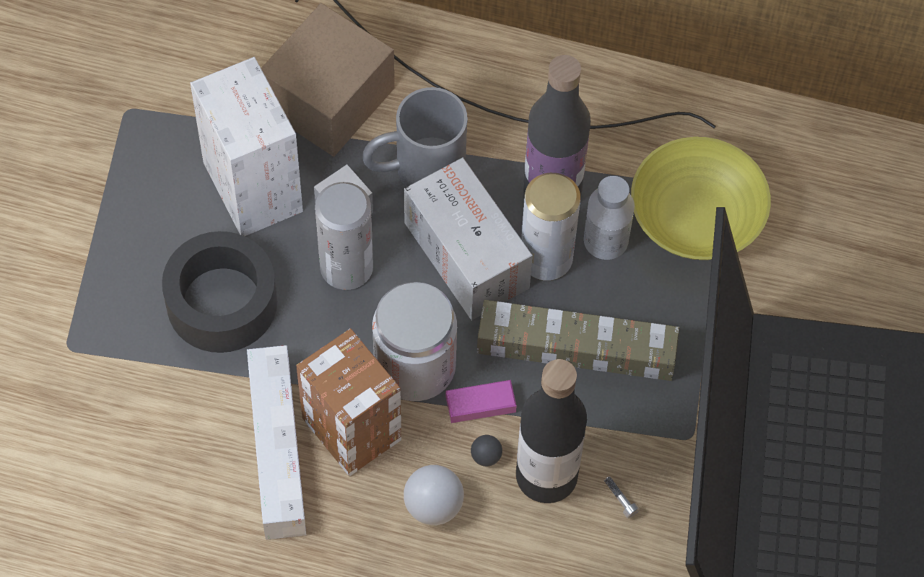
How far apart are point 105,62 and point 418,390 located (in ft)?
1.67

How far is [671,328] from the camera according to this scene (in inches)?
91.12

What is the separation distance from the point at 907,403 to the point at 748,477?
17.7cm

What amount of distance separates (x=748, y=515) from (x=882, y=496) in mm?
131

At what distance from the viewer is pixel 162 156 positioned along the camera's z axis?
243.4 centimetres

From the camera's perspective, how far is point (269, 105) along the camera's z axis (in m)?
2.28

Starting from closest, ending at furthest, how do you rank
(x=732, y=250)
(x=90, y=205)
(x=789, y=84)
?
(x=732, y=250)
(x=90, y=205)
(x=789, y=84)

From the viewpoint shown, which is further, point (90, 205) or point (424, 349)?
point (90, 205)

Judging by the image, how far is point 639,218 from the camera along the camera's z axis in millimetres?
2369

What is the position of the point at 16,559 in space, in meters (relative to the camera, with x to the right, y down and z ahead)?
(-0.419, 0.255, 2.238)

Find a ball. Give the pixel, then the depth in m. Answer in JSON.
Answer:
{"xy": [486, 450], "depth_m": 2.263}

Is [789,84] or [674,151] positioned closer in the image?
[674,151]

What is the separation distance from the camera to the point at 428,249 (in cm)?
237.1

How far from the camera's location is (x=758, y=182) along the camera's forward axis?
239.7 centimetres

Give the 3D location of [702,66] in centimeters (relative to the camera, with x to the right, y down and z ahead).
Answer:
(28.8, -26.6, 285.5)

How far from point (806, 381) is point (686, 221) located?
21.0cm

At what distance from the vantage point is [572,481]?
7.380 ft

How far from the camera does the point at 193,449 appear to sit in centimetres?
229.1
